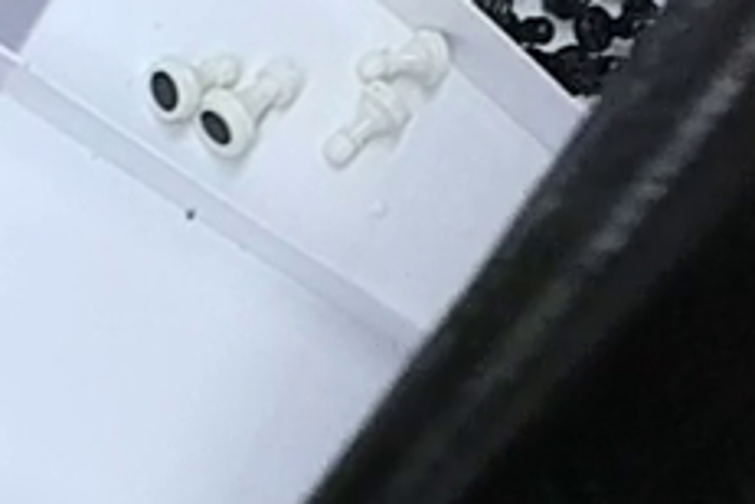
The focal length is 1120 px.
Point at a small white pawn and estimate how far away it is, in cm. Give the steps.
Position in the image: (384, 116)
Opposite edges: (329, 162), (396, 95)
Size in pixels = sqrt((396 - 329)^2 + (162 - 95)^2) = 95 px
Physical size ≈ 2.6 cm
Depth = focal length * physical size / size in pixels = 1120 * 2.6 / 95 = 30.7 cm
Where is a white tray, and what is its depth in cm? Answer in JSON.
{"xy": [63, 351], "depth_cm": 26.6}
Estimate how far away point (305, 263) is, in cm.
30.1
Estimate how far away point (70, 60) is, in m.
0.257
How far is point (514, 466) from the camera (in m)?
0.047
